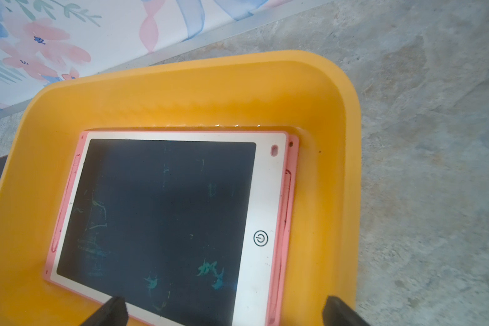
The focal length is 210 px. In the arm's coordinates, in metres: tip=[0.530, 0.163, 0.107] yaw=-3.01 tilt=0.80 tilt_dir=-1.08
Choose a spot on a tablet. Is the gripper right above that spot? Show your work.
Tablet: at (172, 229)
Spot straight below the gripper: (267, 282)
Error right in the picture ≈ -0.092 m
Error up in the picture ≈ 0.043 m
Picture right, in the arm's axes = (cos(yaw), sin(yaw)) = (cos(-3.01), sin(-3.01)) = (-0.991, -0.131)
Picture up, in the arm's axes = (-sin(yaw), cos(yaw)) = (0.131, -0.991)
Move = error right × picture right + error up × picture up = -0.092 × (-0.991, -0.131) + 0.043 × (0.131, -0.991) = (0.097, -0.031) m
Goal = tip + move = (0.530, 0.163) + (0.097, -0.031) = (0.627, 0.132) m
Distance to move = √(0.097² + (-0.031)²) = 0.102 m
Lined up (within 0.02 m)? 0.102 ≥ 0.02, so no
